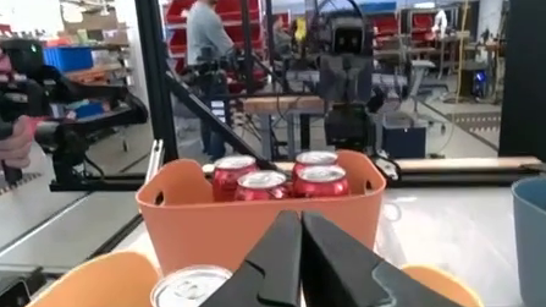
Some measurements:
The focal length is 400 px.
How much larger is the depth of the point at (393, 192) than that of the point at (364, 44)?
Approximately 13.1 cm
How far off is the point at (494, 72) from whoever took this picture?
Approximately 476.0 cm
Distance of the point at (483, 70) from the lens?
Approximately 480.1 cm
